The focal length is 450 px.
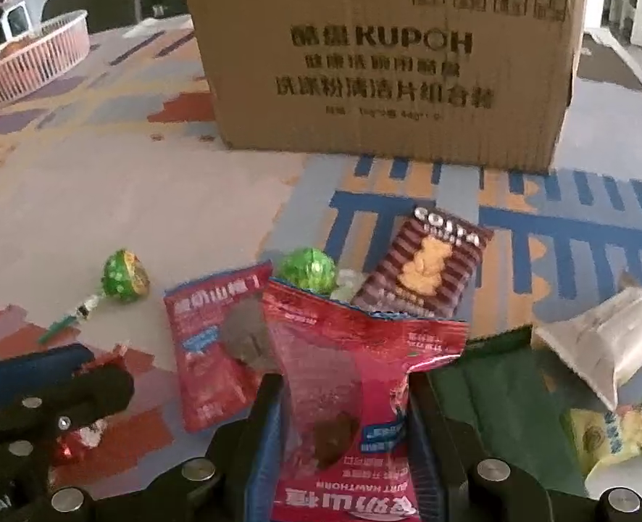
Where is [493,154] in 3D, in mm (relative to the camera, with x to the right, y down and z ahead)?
(107, -66, 258)

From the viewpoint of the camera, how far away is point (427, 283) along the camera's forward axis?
0.194 meters

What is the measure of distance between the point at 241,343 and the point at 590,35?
60.7cm

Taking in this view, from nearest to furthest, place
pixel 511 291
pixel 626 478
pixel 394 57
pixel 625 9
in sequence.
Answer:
pixel 626 478 < pixel 511 291 < pixel 394 57 < pixel 625 9

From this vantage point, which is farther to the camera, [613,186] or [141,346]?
[613,186]

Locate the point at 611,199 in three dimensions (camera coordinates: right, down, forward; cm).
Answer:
(18.3, -4.0, 23.7)

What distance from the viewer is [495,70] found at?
214 mm

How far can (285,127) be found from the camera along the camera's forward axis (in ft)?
0.939

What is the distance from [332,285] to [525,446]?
0.351ft

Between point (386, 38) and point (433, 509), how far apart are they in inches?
8.78

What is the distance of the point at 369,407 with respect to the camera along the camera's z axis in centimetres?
10.2

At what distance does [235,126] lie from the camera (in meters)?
0.295

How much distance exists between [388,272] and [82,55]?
0.677 m

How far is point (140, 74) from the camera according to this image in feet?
1.579

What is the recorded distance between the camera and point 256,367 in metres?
0.173

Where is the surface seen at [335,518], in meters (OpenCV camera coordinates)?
(0.003, 0.065, 0.100)

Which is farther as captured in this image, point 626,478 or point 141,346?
point 141,346

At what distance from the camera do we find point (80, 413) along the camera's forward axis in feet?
0.407

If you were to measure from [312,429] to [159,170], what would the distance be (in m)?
0.260

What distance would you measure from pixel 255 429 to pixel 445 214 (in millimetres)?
176

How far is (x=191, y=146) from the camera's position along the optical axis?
1.074 feet

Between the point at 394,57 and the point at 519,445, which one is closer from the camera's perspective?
the point at 519,445

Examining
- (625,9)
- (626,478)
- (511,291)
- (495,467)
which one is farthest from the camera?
(625,9)
